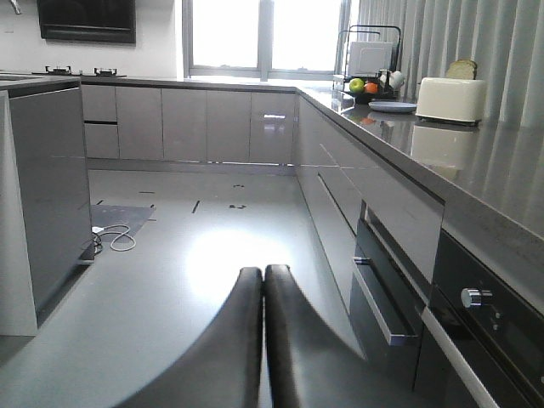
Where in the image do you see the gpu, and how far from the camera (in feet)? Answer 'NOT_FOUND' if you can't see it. NOT_FOUND
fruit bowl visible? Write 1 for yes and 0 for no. 1
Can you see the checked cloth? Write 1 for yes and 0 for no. 0
